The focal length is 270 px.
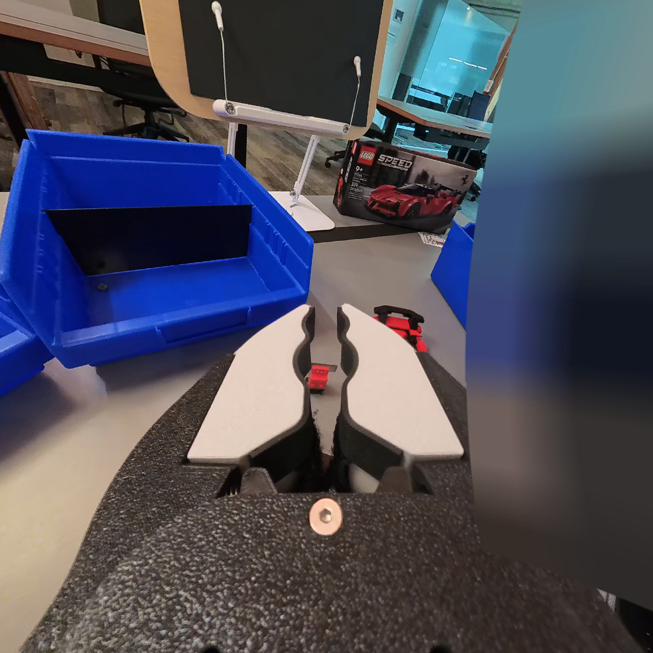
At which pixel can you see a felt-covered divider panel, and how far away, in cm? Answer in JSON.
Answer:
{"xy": [279, 49], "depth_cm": 35.6}

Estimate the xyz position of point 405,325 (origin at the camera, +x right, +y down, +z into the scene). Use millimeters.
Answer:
(96, -1, 332)

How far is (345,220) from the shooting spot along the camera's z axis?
23.13 inches

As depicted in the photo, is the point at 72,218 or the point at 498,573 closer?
the point at 498,573

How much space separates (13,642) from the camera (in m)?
0.136

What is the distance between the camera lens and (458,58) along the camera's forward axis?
14.633 ft

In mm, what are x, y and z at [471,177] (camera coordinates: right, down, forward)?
(305, -312, 574)

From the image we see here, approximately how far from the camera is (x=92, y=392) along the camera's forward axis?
8.84 inches

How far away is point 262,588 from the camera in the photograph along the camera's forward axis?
4.2cm

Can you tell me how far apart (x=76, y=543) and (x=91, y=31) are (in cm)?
191.5

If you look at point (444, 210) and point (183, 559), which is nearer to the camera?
point (183, 559)

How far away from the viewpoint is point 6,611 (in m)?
0.141

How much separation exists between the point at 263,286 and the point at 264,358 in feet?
0.915

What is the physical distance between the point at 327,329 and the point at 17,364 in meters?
0.264

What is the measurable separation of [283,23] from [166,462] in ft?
1.647

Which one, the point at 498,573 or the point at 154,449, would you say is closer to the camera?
the point at 498,573

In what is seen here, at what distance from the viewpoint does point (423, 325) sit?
39.6 centimetres

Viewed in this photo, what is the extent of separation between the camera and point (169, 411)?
75 mm
